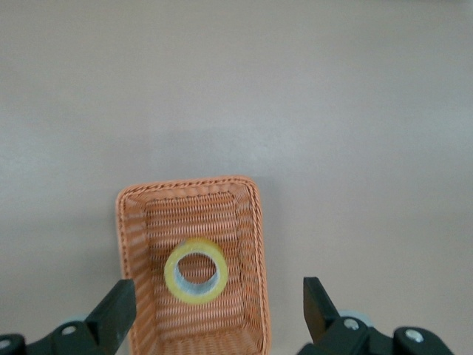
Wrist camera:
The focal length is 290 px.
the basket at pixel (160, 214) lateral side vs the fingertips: Left
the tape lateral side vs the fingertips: Left
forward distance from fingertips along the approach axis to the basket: 37.3 centimetres
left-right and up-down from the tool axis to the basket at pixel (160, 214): Left 13.3 centimetres, then down 5.2 centimetres
